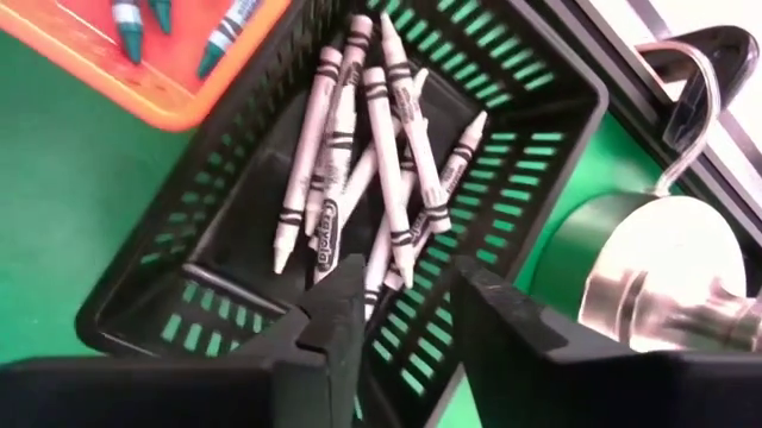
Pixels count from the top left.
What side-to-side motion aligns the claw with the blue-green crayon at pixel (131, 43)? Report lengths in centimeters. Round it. 10 centimeters to the left.
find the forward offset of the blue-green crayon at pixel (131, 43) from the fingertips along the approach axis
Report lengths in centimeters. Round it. Approx. 5 centimeters.
